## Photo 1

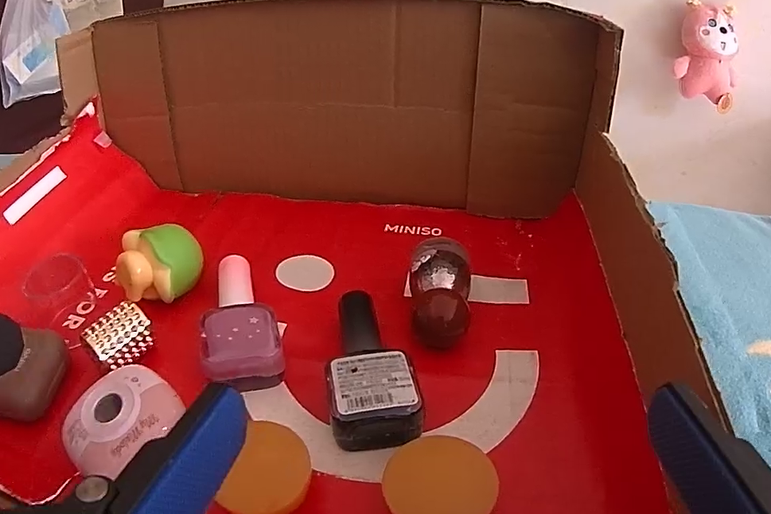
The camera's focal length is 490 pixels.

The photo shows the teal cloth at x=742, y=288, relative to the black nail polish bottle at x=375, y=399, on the right.
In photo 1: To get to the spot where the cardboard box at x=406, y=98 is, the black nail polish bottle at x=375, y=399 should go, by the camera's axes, 0.00 meters to the right, 0.14 meters up and 0.12 meters forward.
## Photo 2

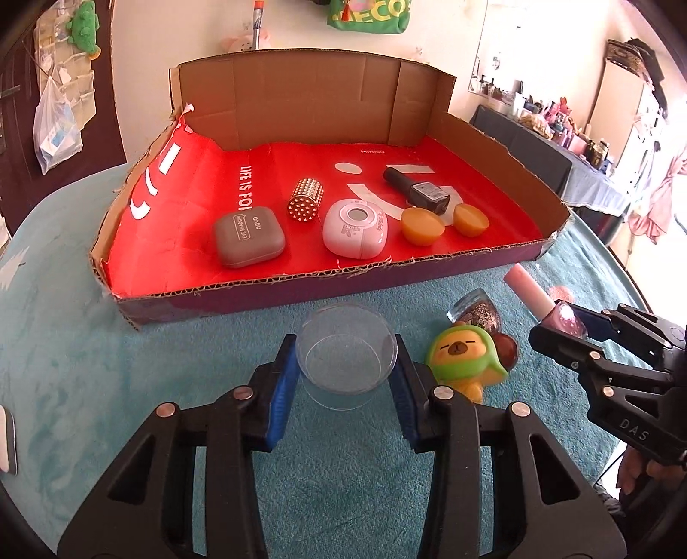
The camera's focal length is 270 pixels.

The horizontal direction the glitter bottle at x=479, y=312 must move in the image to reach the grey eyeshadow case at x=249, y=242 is left.
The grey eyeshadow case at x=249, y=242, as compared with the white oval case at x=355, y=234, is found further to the left in the image.
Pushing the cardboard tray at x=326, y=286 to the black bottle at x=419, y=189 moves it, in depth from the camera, farther
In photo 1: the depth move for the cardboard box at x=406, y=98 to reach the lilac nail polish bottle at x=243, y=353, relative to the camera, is closer
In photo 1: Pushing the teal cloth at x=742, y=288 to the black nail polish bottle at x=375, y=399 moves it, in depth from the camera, closer
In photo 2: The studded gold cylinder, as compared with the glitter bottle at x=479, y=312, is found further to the left in the image.
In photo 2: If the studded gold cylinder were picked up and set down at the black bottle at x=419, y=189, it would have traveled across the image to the right.
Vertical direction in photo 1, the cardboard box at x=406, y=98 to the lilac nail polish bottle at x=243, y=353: down.
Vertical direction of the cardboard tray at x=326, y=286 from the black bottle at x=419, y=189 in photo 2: down
